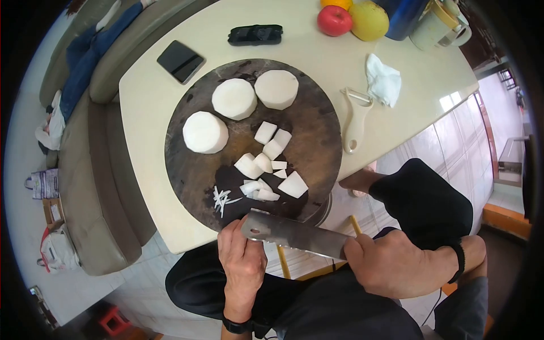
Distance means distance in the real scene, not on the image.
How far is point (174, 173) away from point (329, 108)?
0.950 feet

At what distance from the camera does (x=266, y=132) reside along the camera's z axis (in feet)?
0.823

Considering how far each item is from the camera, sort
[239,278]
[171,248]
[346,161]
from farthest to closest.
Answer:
[171,248], [346,161], [239,278]

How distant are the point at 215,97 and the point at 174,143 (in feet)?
0.406

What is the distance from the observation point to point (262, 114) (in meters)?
0.260

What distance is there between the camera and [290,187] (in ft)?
0.834

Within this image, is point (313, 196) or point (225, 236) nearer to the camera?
point (225, 236)

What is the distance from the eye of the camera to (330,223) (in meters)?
0.753

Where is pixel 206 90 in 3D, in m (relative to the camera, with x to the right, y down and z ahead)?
(-0.115, -0.158, 0.267)

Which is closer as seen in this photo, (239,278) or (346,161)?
(239,278)

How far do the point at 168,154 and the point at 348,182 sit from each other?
1.707ft

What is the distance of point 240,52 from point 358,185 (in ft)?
1.623

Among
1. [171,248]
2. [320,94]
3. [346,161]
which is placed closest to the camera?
[320,94]

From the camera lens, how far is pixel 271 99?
216 mm

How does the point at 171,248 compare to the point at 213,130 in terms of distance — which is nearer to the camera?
the point at 213,130

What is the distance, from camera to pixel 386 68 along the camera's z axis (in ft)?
0.803

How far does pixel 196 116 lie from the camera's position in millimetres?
234

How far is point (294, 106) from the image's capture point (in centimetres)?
25.2

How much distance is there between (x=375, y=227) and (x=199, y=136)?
2.829 ft

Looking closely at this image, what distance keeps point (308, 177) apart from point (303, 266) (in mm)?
716

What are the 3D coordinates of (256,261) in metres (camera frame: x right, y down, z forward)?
(-0.020, 0.110, 0.216)

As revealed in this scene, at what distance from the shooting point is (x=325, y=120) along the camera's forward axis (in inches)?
9.72

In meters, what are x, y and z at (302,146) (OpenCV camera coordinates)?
(0.048, -0.049, 0.255)
